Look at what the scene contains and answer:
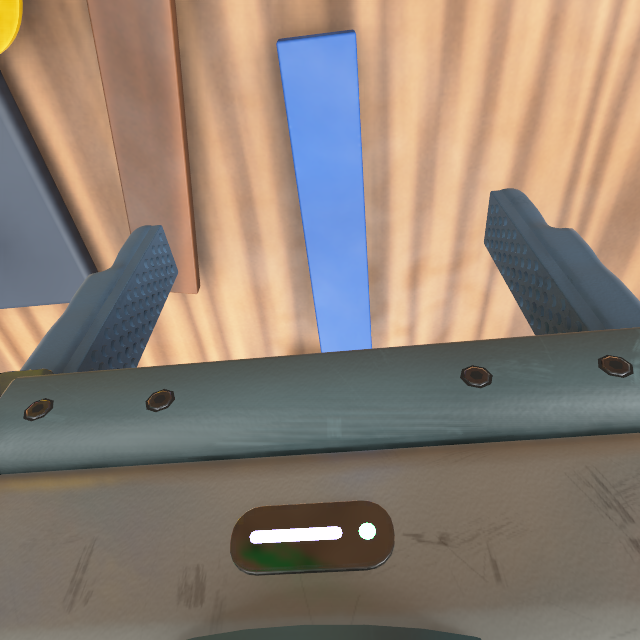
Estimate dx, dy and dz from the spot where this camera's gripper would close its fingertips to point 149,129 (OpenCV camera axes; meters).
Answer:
(-0.073, -0.049, 0.030)

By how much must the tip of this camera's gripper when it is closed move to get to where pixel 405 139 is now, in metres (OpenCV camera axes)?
(0.038, -0.053, 0.052)

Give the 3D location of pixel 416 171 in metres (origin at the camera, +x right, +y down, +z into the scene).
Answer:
(0.047, -0.072, 0.222)

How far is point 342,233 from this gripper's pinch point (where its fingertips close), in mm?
62

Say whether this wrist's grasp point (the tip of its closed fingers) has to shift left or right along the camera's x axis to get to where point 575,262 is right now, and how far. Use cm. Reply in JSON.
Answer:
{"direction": "right", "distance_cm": 6.1}

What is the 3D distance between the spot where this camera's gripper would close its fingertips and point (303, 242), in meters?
0.087

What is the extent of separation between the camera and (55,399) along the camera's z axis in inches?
3.05

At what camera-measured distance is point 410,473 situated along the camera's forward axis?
59mm

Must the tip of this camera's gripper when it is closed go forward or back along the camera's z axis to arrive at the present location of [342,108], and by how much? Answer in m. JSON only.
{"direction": "forward", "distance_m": 0.025}

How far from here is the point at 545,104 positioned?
20.3 centimetres

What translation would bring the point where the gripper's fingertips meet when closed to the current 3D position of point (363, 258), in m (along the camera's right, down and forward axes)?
(0.020, 0.000, 0.069)

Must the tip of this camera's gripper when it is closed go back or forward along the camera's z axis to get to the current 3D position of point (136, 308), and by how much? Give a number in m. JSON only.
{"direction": "back", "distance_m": 0.028}

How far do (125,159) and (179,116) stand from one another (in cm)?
3.2

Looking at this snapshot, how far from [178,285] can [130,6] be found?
0.121 meters

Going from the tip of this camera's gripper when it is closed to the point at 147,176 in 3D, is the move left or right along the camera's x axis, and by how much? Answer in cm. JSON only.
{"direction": "left", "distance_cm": 7.8}

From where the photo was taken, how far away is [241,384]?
2.97 inches

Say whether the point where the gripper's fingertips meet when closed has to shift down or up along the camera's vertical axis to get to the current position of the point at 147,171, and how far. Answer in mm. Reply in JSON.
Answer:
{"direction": "up", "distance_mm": 35}

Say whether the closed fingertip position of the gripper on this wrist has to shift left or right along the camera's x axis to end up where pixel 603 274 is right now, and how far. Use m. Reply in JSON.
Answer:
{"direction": "right", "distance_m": 0.065}

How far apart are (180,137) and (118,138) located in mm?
26

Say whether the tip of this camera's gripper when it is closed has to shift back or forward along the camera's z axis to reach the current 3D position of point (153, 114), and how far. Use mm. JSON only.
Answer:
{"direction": "forward", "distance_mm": 26}
